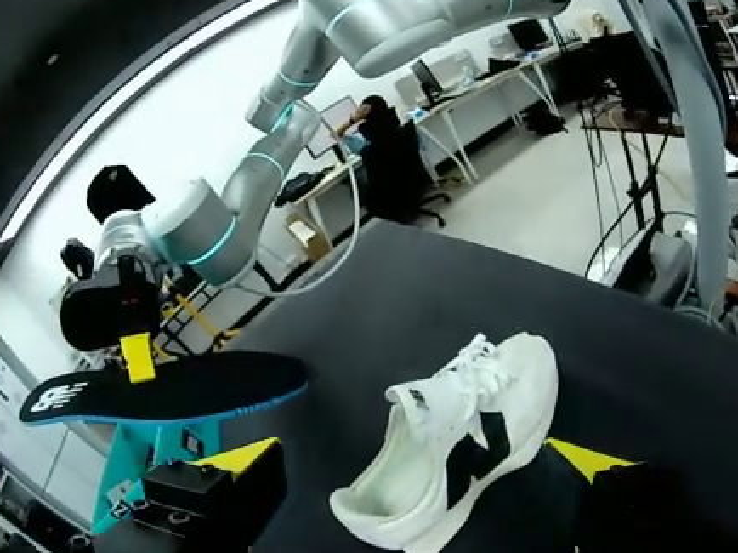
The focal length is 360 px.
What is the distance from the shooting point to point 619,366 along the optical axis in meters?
0.32

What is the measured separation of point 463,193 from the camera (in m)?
2.99

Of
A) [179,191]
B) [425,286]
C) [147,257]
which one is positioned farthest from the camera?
[425,286]

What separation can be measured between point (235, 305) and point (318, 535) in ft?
10.66

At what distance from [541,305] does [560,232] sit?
5.261 ft

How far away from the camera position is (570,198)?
6.663 feet

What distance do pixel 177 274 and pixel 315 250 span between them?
115.8 centimetres

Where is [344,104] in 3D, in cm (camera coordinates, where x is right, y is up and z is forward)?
(-26.5, 160.3, 308.6)

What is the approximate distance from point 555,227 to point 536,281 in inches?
63.87

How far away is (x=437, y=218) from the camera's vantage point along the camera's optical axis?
2745 mm

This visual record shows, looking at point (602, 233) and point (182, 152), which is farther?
point (182, 152)

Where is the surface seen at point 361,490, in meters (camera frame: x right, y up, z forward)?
(-0.013, -0.206, 0.304)

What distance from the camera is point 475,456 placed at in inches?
11.41

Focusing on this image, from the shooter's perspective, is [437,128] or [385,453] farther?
[437,128]

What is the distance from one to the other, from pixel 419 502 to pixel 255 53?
3.54 meters

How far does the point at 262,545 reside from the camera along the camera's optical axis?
39.5cm

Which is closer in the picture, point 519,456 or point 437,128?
point 519,456

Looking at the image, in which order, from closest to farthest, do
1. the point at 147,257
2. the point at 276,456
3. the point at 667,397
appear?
the point at 276,456 < the point at 667,397 < the point at 147,257

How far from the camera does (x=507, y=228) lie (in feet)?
7.08

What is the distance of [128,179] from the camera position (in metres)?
1.88

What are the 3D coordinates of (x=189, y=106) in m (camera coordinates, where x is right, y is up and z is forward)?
(-1.642, 1.542, 2.686)

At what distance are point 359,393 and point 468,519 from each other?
0.938 ft

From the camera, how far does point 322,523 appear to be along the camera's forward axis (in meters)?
0.38
